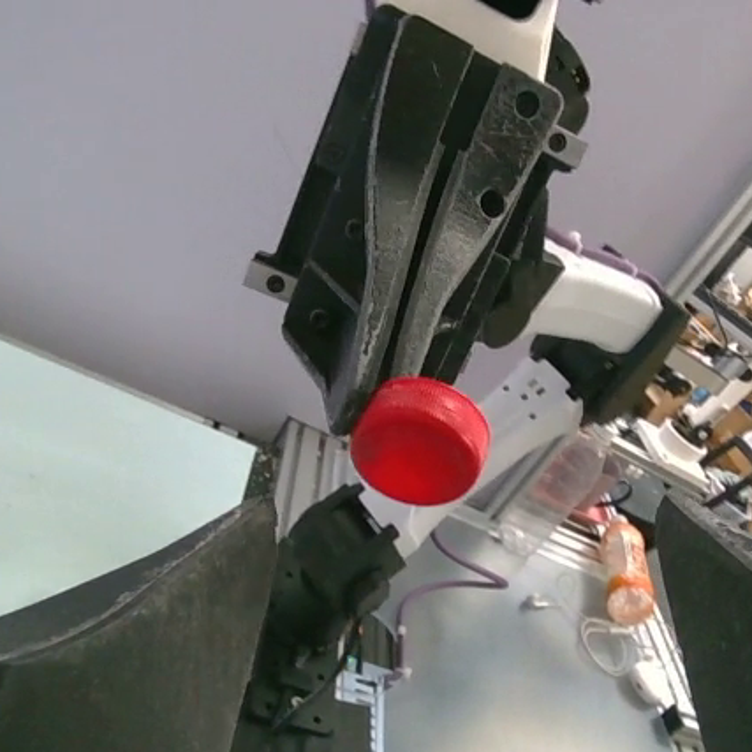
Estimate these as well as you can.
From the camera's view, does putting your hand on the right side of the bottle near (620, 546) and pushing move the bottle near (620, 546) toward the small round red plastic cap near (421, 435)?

yes

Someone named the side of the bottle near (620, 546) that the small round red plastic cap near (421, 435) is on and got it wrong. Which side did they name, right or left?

right

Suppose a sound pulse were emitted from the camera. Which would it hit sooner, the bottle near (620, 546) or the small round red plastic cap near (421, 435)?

the small round red plastic cap

